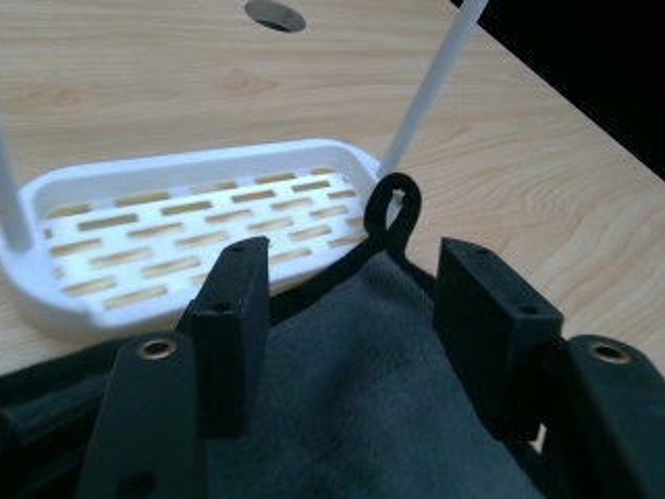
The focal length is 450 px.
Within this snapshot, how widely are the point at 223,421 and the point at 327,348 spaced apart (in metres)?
0.097

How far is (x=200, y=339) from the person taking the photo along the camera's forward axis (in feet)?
0.241

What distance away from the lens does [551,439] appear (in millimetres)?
72

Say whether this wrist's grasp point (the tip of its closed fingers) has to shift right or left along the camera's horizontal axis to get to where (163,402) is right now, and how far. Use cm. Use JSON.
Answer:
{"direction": "left", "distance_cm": 2.6}

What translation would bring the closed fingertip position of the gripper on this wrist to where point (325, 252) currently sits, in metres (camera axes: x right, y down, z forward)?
(-0.008, -0.005, 0.081)

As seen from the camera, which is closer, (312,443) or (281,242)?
(312,443)

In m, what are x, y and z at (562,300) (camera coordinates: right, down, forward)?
(0.124, 0.028, 0.250)

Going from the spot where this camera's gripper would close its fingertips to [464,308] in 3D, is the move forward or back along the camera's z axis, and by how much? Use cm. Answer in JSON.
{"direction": "back", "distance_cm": 2.1}

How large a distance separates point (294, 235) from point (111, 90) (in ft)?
0.446

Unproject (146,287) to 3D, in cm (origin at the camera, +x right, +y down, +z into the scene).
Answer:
(-6.7, 1.4, 15.8)

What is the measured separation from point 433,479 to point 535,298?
10.6cm

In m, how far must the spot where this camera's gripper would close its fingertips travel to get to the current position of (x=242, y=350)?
0.044

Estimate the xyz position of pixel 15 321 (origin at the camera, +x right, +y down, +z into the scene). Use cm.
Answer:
(-10.9, 2.5, 14.8)

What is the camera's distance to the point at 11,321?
0.483 ft

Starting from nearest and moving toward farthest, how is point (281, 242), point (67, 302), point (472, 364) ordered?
point (472, 364), point (67, 302), point (281, 242)

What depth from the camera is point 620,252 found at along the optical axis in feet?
0.981

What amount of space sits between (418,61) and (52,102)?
0.284 metres

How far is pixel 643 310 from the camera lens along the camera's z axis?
0.269 m

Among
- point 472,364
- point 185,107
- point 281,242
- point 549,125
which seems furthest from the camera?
point 549,125

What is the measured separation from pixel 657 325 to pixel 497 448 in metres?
0.156

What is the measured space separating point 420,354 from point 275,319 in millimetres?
60

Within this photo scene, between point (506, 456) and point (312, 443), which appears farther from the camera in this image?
point (506, 456)

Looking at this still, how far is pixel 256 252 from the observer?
98 mm

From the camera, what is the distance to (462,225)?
26.2 centimetres

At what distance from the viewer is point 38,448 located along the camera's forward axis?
2.21 inches

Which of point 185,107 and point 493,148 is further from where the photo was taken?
point 493,148

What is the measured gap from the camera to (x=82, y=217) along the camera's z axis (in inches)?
6.54
